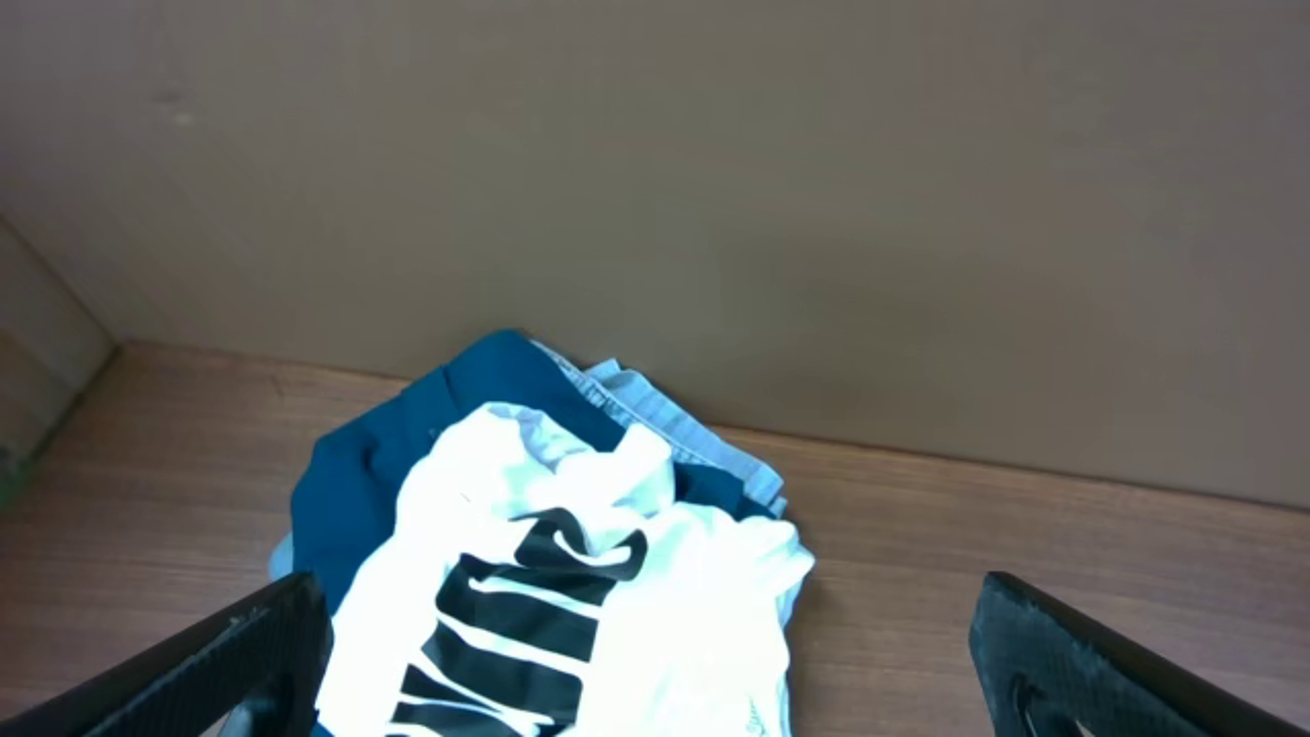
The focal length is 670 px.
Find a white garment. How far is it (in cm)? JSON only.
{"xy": [588, 615], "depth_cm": 33.2}
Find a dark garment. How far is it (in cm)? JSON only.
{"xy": [502, 371], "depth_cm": 42.1}
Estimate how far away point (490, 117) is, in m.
0.325
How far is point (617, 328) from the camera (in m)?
0.458
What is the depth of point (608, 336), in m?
0.466
